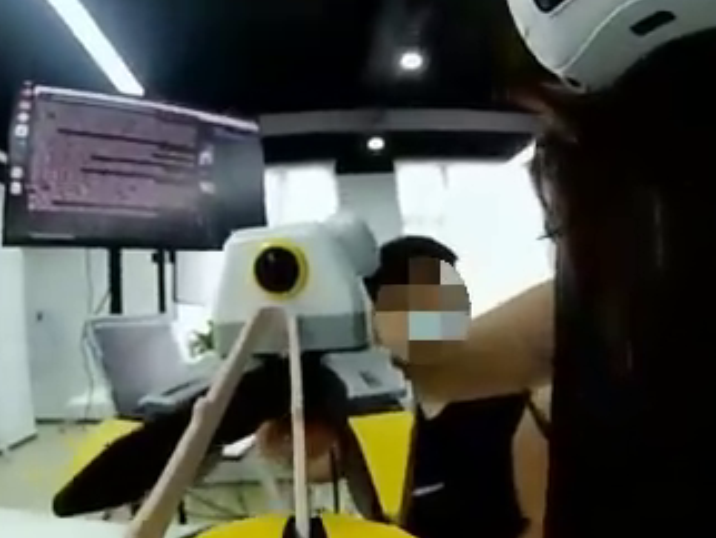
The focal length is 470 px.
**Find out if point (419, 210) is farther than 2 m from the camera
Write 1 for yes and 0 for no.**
1

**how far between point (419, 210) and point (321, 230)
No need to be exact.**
4.5 m

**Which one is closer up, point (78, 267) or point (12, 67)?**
point (12, 67)

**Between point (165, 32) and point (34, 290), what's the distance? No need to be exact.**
3.2 m

